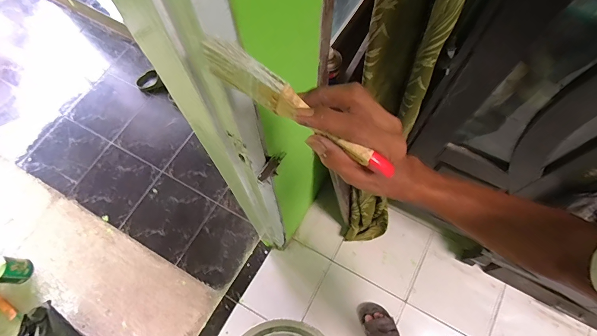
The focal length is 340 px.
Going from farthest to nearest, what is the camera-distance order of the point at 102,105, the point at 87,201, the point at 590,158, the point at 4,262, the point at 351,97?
the point at 102,105 → the point at 87,201 → the point at 4,262 → the point at 590,158 → the point at 351,97

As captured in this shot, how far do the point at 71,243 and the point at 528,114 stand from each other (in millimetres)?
1705

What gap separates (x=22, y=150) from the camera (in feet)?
5.481

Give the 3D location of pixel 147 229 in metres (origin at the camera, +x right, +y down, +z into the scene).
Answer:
(-0.654, 0.266, 1.479)

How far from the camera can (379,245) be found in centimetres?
135.6

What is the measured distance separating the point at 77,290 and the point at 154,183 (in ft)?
1.721

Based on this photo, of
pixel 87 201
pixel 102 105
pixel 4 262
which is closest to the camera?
pixel 4 262

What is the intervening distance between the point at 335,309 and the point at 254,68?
1232mm

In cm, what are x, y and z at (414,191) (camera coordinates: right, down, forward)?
(11.7, 2.4, 34.3)

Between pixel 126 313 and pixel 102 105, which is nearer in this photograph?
pixel 126 313

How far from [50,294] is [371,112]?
5.328ft

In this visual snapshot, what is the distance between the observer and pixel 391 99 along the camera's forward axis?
0.748 metres

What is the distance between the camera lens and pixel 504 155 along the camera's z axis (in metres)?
0.869

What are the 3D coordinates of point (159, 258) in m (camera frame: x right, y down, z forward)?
(-0.587, 0.380, 1.435)

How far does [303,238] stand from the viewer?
1.375 metres

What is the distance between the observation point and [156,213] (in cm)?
150.4

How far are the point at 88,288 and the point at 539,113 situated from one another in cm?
165.2

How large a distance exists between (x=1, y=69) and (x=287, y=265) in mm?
1935

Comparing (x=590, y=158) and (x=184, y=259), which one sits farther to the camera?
(x=184, y=259)

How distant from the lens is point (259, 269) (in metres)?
1.354

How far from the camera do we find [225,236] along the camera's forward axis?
1464mm

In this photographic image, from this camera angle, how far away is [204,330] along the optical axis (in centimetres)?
130.5

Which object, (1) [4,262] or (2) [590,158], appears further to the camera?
(1) [4,262]
